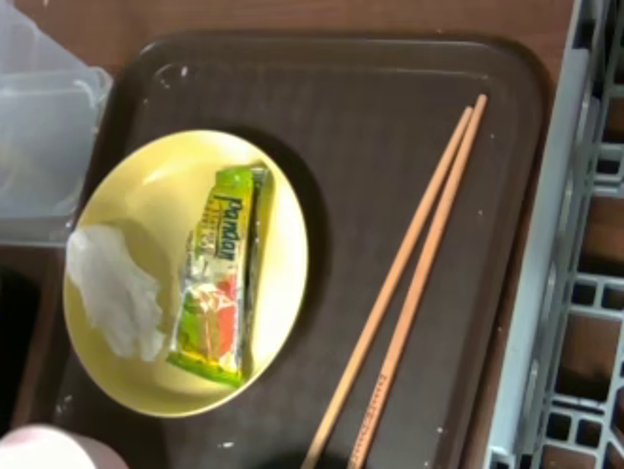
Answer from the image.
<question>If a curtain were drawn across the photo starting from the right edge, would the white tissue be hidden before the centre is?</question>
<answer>No.</answer>
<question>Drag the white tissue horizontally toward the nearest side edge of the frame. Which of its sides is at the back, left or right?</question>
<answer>Right.</answer>
